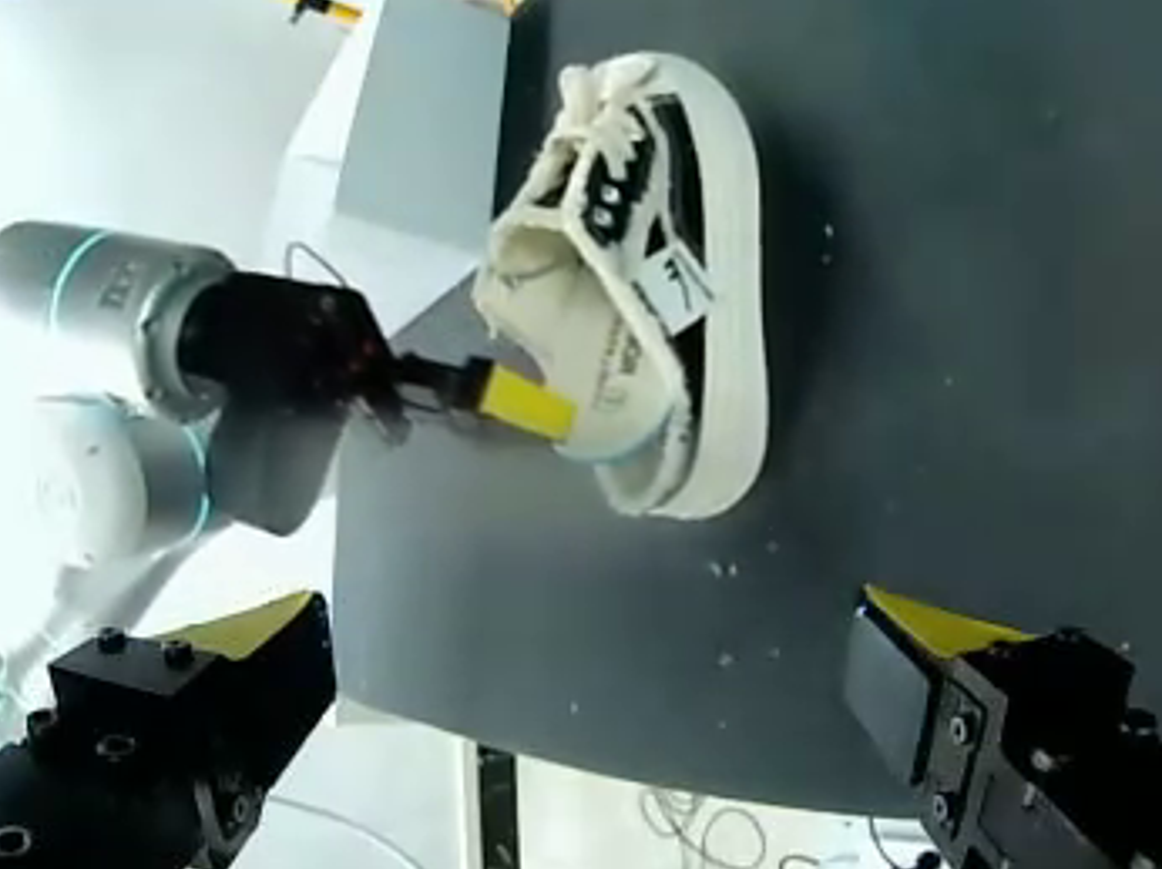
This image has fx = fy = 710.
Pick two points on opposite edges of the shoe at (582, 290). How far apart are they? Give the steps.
True span ≈ 13.7 cm
Edges: (474, 295), (756, 282)
Span in the image = sqrt((756 - 474)^2 + (295 - 282)^2) = 282 px
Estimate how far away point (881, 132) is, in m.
0.29
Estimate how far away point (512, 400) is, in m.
0.30
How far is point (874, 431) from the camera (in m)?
0.27
